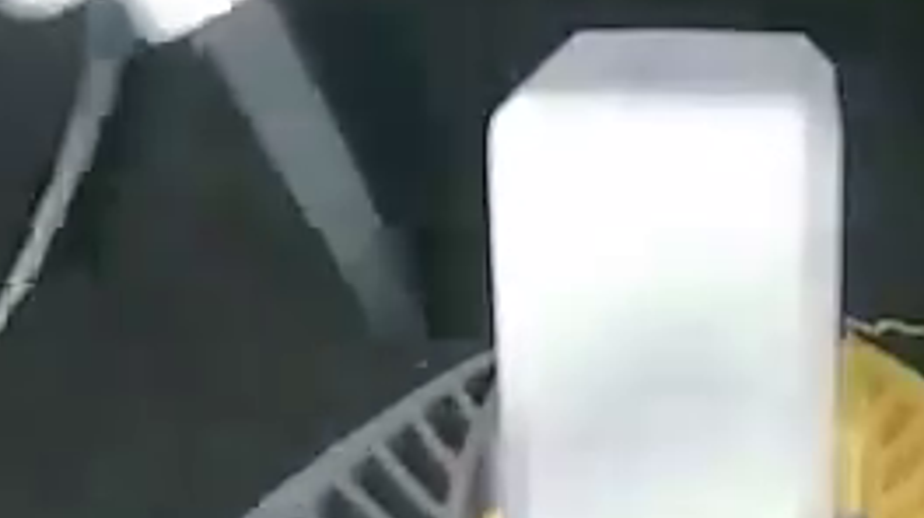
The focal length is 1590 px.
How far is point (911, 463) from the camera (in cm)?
11.5
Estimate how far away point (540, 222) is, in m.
0.108
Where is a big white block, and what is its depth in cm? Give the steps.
Location: (663, 169)
Opposite edges: (498, 444), (831, 444)
Span in pixels = 831 - 498 = 333 px
Physical span ≈ 2.4 cm
Distance from the camera = focal length · physical span / span in pixels = 1590 · 2.4 / 333 = 11.5 cm
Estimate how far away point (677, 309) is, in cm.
10.8
